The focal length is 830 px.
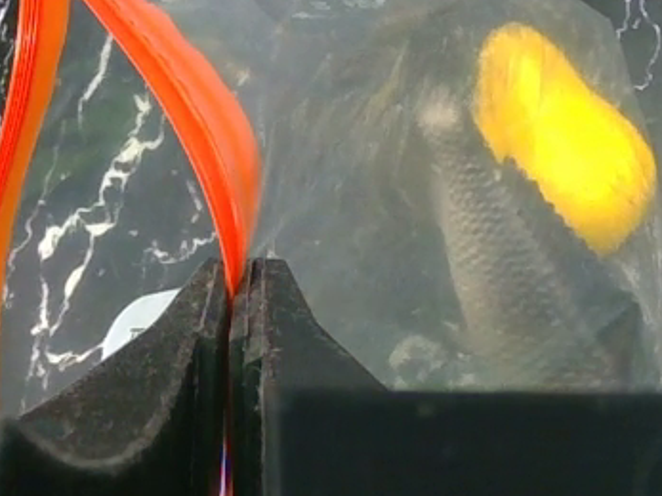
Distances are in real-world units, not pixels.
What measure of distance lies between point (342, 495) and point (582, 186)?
32.1cm

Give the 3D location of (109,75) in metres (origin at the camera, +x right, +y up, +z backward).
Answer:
(-0.124, 0.096, -0.450)

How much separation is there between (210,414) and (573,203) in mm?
260

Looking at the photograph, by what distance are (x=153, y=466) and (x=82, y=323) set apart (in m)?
0.40

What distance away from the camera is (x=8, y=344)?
464 millimetres

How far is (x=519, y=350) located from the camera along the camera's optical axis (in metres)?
0.35

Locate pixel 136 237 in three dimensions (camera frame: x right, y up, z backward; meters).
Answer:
(-0.104, 0.006, -0.437)

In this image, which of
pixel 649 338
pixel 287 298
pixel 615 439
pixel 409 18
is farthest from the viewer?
pixel 409 18

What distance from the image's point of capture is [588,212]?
0.34 m

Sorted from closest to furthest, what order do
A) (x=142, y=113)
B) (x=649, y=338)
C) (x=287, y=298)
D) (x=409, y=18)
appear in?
1. (x=287, y=298)
2. (x=649, y=338)
3. (x=409, y=18)
4. (x=142, y=113)

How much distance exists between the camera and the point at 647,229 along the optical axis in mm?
343

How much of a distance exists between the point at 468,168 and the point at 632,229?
7.0 centimetres

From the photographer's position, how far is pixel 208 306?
122 mm

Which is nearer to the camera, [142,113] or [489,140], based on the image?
[489,140]

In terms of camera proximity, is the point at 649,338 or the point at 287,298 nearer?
the point at 287,298

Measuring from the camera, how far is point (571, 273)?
1.139 ft

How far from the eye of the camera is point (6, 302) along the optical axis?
0.47m

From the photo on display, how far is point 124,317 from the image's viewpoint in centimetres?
43.7

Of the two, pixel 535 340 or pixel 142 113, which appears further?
pixel 142 113

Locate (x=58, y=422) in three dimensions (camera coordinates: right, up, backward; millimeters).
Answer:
(-26, -17, -79)

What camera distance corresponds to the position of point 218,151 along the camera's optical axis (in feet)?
0.45

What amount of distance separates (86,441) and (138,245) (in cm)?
37.2

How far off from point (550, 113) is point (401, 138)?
0.07 metres
